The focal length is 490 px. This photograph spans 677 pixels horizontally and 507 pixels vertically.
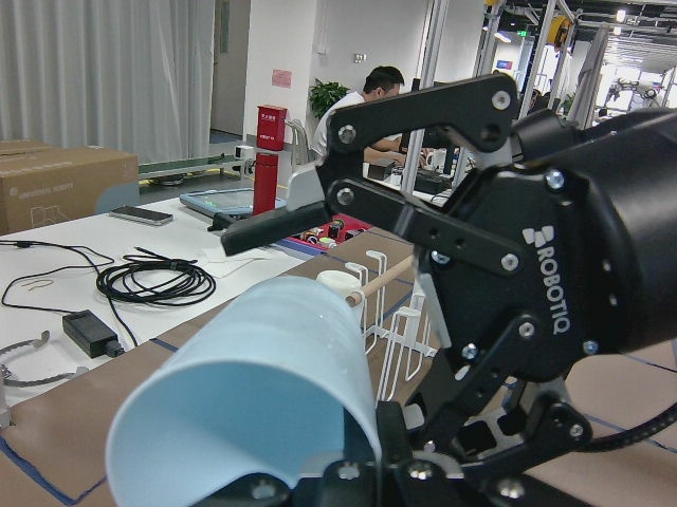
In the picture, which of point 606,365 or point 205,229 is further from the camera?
point 205,229

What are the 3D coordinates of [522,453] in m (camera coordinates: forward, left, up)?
(0.187, -0.069, -0.076)

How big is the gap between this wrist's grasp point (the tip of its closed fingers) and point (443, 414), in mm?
33

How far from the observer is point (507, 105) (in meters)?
0.15

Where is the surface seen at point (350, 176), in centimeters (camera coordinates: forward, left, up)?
(15.8, -0.3, 2.5)

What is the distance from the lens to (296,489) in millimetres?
114

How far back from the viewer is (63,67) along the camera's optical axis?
3393 mm

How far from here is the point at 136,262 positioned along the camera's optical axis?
1086mm

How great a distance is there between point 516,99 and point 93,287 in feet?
3.30

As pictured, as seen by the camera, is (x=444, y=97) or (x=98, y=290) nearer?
(x=444, y=97)

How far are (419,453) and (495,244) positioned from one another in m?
0.07

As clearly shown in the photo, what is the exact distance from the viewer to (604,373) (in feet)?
2.62

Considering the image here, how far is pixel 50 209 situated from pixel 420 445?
3.01 m

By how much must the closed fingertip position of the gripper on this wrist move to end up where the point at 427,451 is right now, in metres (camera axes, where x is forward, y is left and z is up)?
(0.024, -0.020, -0.016)

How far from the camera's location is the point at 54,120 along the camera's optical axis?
344.8cm

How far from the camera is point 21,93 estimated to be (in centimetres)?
321.2

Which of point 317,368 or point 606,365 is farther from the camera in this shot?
point 606,365

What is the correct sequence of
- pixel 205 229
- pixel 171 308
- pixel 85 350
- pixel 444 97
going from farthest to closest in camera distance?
pixel 205 229, pixel 171 308, pixel 85 350, pixel 444 97

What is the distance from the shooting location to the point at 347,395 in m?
0.13

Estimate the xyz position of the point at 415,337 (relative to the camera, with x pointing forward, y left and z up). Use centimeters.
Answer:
(74.7, -11.3, -12.5)

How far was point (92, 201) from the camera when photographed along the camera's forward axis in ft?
9.66

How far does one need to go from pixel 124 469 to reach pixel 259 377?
0.177 feet

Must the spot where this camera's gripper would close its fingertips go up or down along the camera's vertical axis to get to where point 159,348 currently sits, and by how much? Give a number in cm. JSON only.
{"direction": "down", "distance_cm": 7.4}

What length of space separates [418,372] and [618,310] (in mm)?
591

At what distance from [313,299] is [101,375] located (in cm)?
55.2

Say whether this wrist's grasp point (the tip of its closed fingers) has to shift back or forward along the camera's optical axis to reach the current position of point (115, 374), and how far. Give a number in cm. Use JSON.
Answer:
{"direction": "forward", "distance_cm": 47.0}

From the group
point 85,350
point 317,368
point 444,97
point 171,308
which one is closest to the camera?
point 317,368
